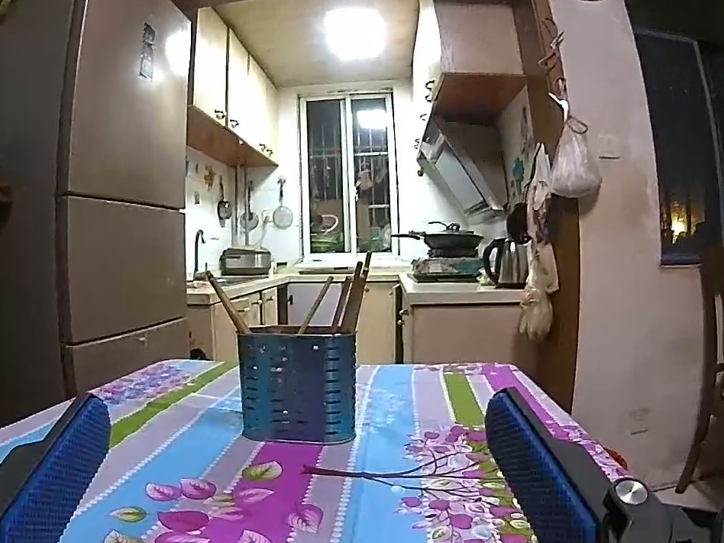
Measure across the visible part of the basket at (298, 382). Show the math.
Actual size ≈ 14.2 cm
Edges: (240, 385), (354, 385)
Apparent size = 354 - 240 = 114 px
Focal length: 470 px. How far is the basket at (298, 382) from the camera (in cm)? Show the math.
Depth = focal length · actual size / apparent size = 470 · 14.2 / 114 = 58.5 cm
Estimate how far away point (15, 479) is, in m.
0.07
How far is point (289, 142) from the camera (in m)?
3.79
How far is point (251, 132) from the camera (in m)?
3.04
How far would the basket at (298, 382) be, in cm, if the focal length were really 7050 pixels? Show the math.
Depth = focal length · actual size / apparent size = 7050 · 14.2 / 114 = 878.2 cm
